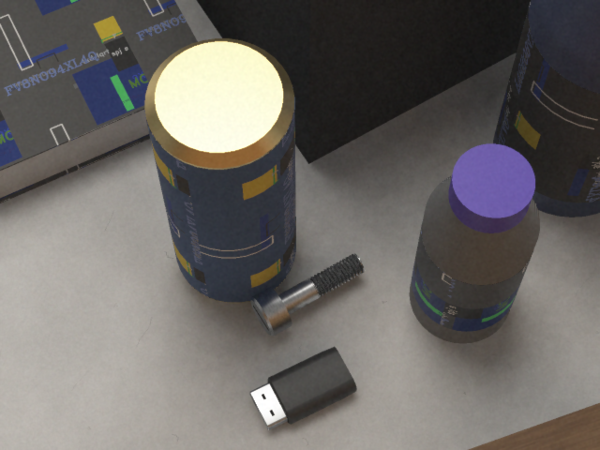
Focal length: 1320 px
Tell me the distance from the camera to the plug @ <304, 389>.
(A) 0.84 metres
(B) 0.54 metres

B

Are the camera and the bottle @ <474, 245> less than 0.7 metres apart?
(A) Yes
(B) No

A

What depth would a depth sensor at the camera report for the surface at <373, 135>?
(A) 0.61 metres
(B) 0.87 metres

A

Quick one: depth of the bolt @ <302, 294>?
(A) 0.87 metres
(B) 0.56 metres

B

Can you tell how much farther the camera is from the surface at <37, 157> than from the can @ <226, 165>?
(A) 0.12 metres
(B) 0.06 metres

A

